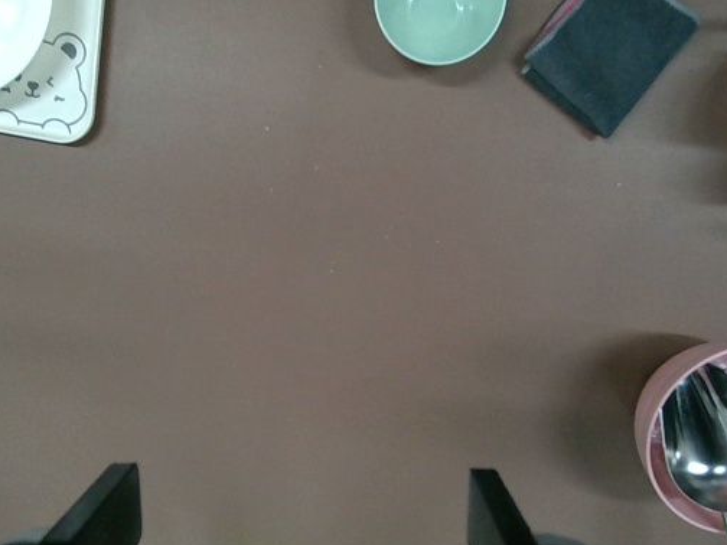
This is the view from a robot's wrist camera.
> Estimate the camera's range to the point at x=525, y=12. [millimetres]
It's about 561 mm away.
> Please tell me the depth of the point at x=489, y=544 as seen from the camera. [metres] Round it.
Looks like 0.13 m.
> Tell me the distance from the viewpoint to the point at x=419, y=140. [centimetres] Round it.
Somewhere near 58 cm.
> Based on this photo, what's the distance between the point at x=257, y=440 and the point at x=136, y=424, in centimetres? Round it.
Roughly 14 cm in a straight line.
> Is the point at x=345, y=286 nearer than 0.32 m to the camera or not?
No.
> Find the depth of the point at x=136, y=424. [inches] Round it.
That's 25 in.
